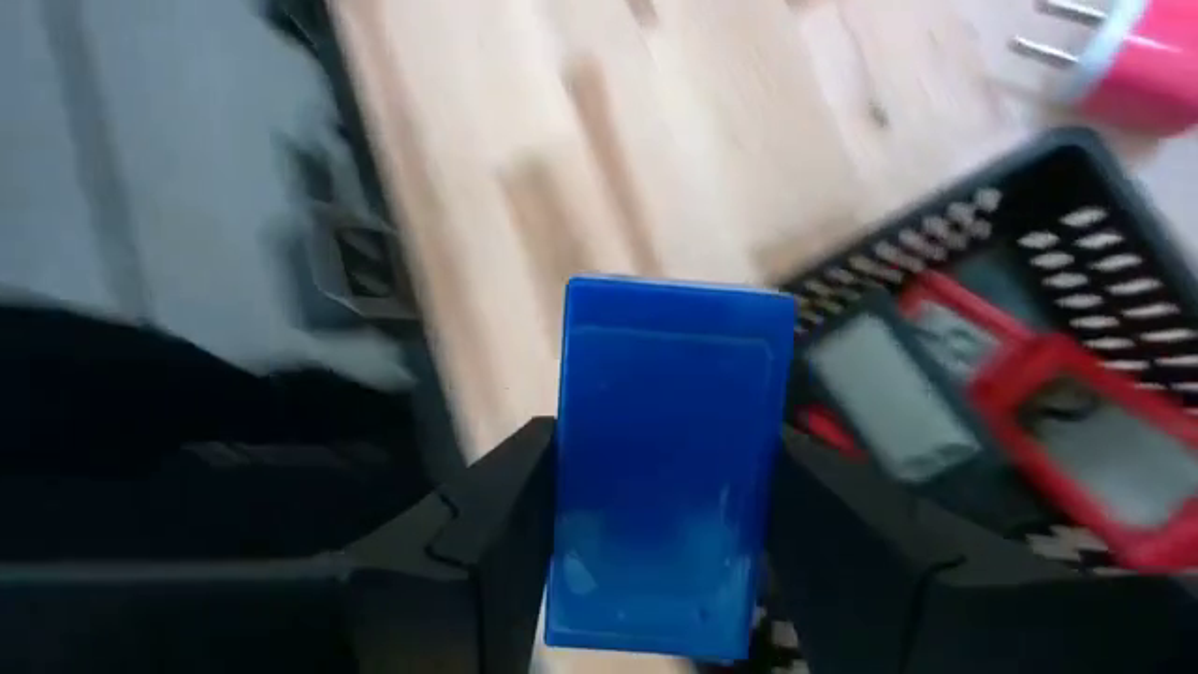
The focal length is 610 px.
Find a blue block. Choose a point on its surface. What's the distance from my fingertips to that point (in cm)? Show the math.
Where the fingertips would meet: pixel (659, 443), depth ~ 10.9 cm
Blue block: pixel (672, 459), depth ~ 9.3 cm
Forward = object depth - fingertip depth = 9.3 - 10.9 = -1.6 cm
Right of the fingertips ~ 0.1 cm
Down from the fingertips ~ 0.0 cm
Distance = sqrt(forward**2 + right**2 + down**2) = sqrt((-1.6)**2 + 0.1**2 + 0.0**2) = 1.6 cm
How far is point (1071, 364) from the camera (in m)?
0.158
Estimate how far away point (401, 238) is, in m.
0.272
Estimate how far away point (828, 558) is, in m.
0.078
